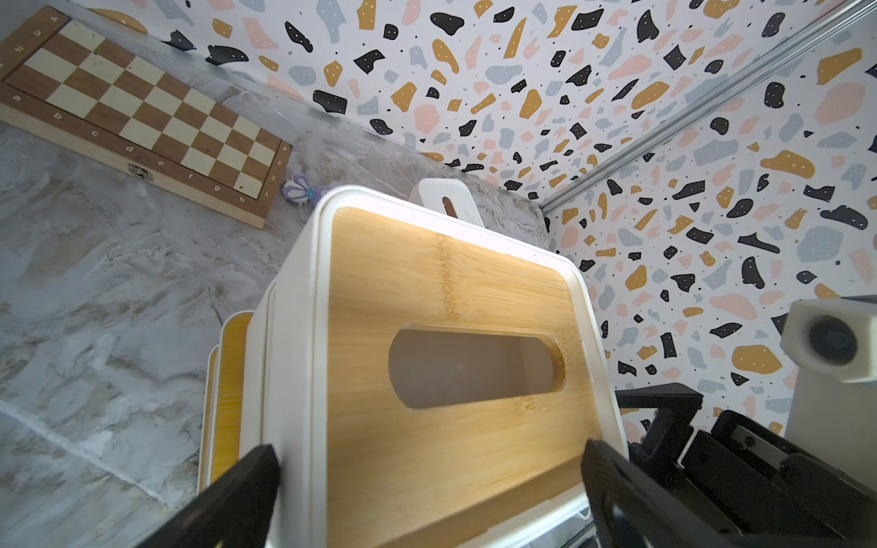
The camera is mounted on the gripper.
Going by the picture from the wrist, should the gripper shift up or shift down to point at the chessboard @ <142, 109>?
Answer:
up
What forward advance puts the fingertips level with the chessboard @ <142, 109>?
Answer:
0.307 meters
